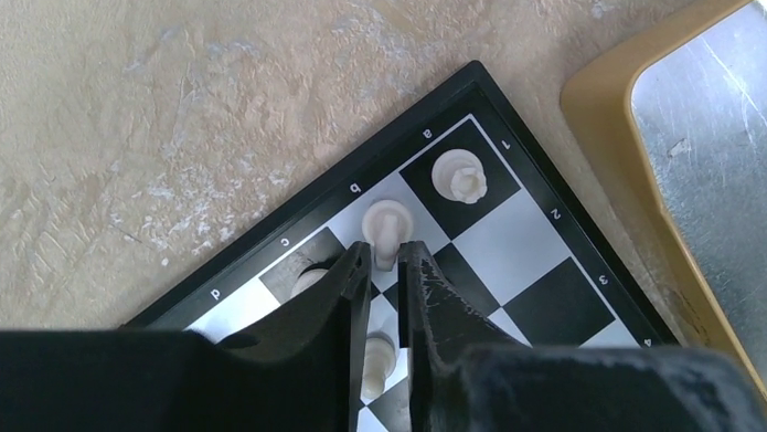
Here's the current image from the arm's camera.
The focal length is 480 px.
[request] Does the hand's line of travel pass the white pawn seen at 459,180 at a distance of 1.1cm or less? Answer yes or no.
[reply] No
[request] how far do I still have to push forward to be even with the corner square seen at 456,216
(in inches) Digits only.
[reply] 0.8
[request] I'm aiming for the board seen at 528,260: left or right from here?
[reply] right
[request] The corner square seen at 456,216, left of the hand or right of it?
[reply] right
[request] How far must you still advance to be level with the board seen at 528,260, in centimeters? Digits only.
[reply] 1.2
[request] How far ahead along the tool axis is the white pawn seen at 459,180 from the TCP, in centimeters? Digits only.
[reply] 2.4
